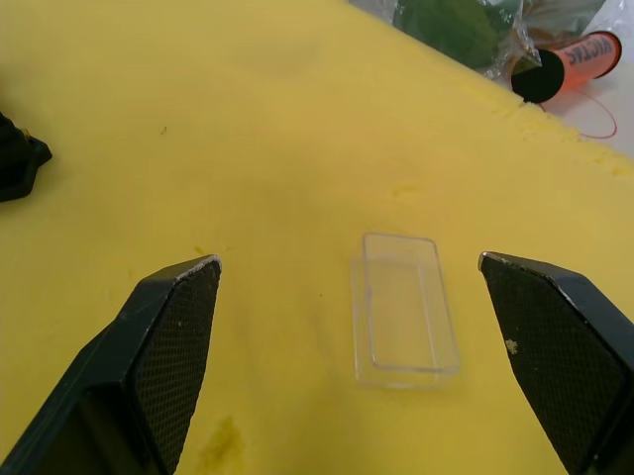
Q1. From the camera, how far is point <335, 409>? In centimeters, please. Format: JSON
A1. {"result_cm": 14.1}

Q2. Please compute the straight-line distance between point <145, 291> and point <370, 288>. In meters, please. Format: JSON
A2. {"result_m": 0.120}

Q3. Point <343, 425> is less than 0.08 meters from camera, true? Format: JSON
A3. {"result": false}

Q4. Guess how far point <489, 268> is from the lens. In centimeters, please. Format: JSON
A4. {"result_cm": 10.0}

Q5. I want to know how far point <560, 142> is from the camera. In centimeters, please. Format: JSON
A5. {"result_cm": 29.1}

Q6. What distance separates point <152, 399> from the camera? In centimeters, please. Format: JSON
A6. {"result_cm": 6.2}

